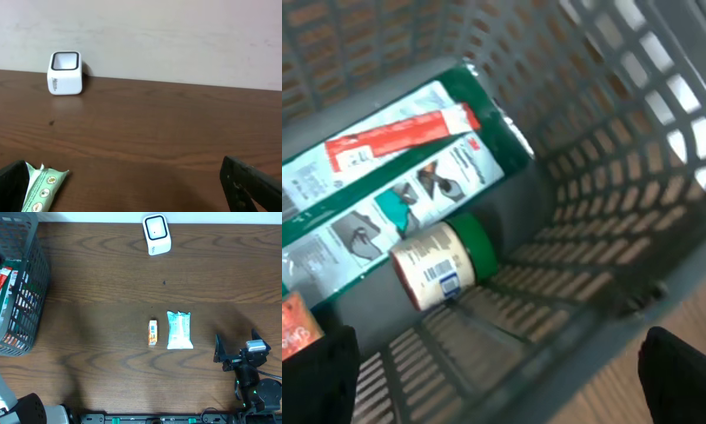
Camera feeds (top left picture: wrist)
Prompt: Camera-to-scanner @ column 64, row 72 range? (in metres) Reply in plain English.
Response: Close to 0.463 m.

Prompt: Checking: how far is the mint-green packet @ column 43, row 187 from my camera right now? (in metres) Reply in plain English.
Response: 0.229 m.

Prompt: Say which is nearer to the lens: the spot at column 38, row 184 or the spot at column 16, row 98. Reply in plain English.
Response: Going with the spot at column 38, row 184.

